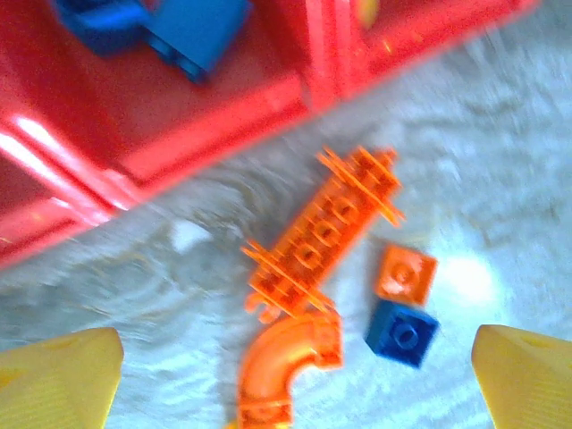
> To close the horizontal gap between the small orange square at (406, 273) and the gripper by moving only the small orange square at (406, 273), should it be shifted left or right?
left
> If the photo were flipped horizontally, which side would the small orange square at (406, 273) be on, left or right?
left
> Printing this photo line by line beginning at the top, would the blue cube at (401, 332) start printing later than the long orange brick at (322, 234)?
yes
